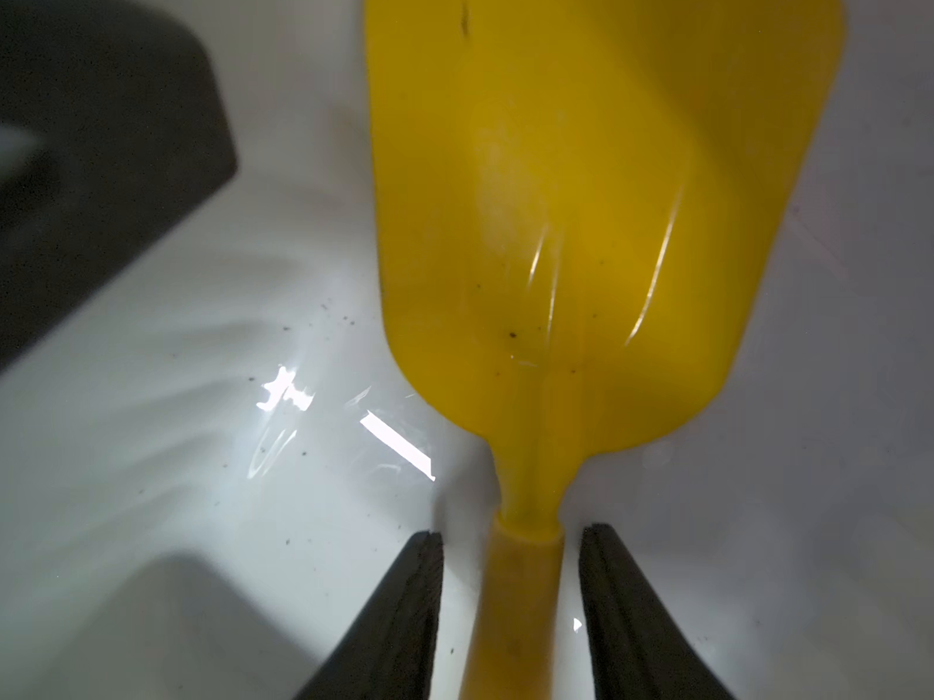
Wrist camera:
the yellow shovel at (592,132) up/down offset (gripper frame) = up: 3 in
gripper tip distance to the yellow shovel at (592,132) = 4 in
